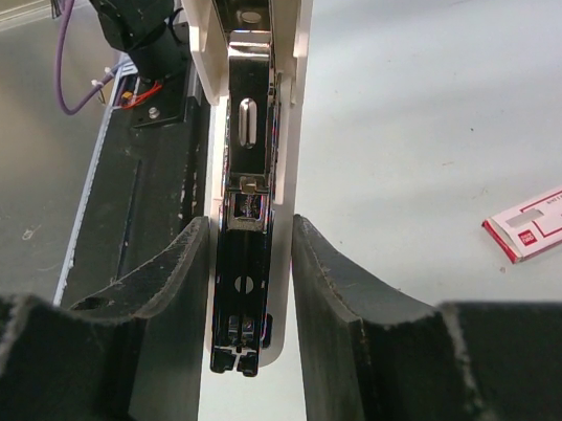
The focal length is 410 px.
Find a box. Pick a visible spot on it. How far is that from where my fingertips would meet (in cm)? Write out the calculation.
Where the fingertips would meet: pixel (251, 225), depth ≈ 14.9 cm
Box: pixel (525, 229), depth ≈ 30.4 cm
Forward = object depth − fingertip depth = 30.4 − 14.9 = 15.5 cm
Right of the fingertips ≈ 20.5 cm
Down from the fingertips ≈ 2.1 cm
Distance = √(forward² + right² + down²) = √(15.5² + 20.5² + 2.1²) = 25.8 cm
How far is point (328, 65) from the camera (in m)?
0.487
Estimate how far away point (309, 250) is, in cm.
10.9
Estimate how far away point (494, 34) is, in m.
0.444
